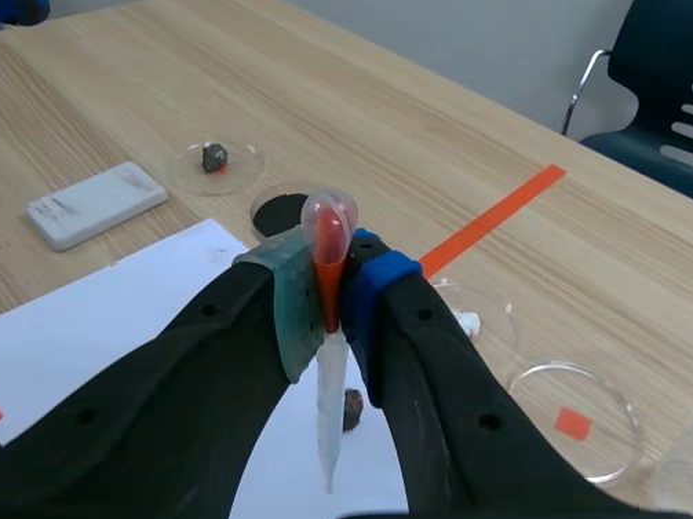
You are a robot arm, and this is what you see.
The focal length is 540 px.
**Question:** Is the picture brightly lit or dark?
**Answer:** Fairly brightly lit

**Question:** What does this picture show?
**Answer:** A robot gripper holds a small plastic dropper above a wooden table with clear dishes, dark rocks and white paper on it.

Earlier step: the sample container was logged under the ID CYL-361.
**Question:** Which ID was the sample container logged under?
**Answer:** CYL-361

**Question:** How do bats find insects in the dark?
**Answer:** Many bats use echolocation, making high-pitched calls and listening for the echoes.

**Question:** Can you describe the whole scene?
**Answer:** Two black gripper arms reach over a light wood-grain table, pinching a dropper between their tips. Around them are white paper, a pale rectangular block, several clear round dishes, small dark rocks and a strip of orange-red tape. A dark chair stands beyond the table against a plain grey background.

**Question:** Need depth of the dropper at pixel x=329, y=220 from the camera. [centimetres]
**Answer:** 10.2

